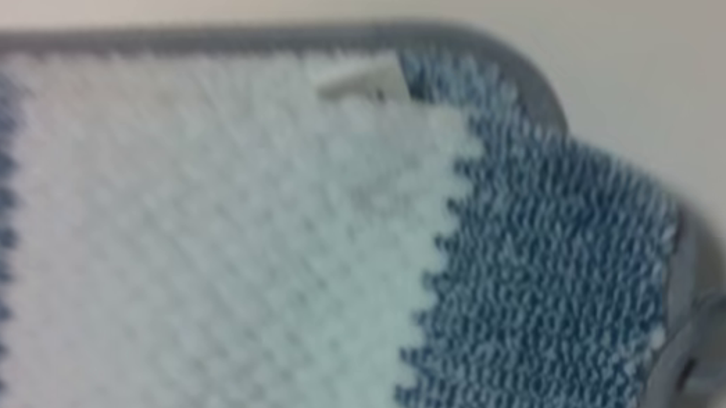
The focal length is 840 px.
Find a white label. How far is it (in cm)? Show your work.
Position in the image: (376, 78)
Edges: (319, 77), (403, 77)
Apparent size = 403 - 319 = 84 px
Physical size ≈ 1.9 cm
Depth = focal length * physical size / apparent size = 840 * 1.9 / 84 = 19.0 cm
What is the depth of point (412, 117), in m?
0.178
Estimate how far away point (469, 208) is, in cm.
17.6
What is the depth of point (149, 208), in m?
0.181
